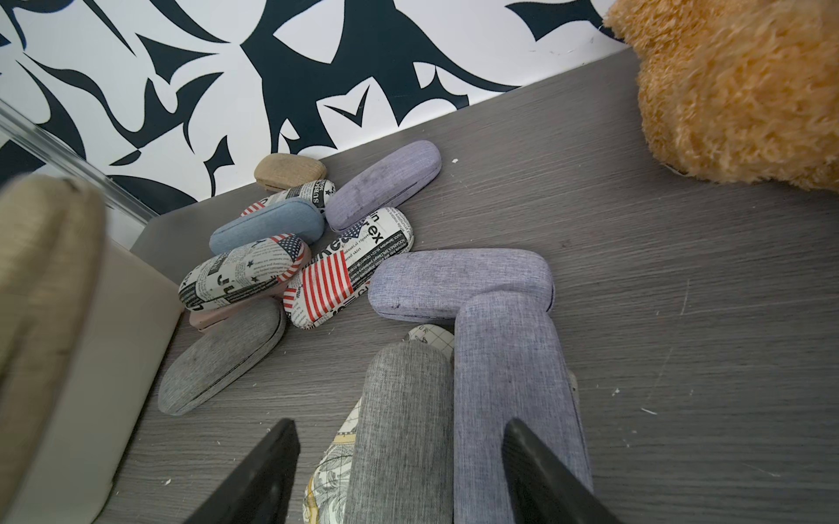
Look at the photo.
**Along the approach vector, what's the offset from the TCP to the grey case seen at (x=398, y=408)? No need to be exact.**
About 5 centimeters.

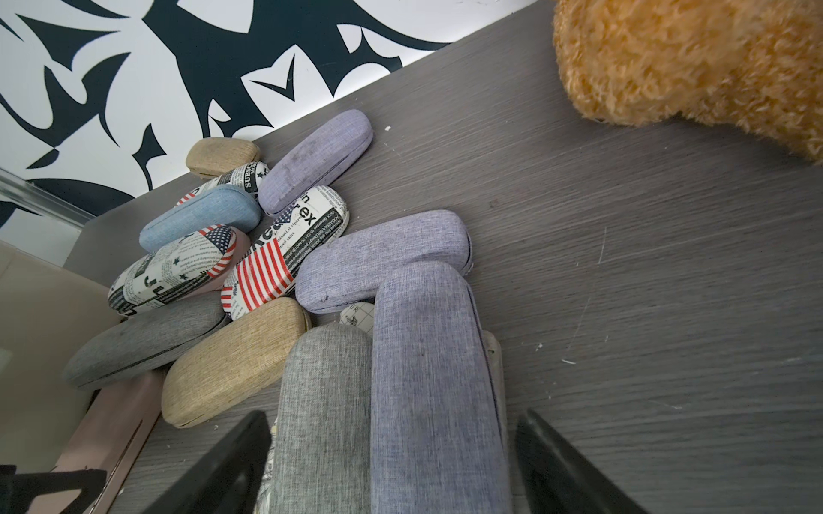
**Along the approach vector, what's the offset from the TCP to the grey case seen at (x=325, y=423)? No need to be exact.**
About 4 centimeters.

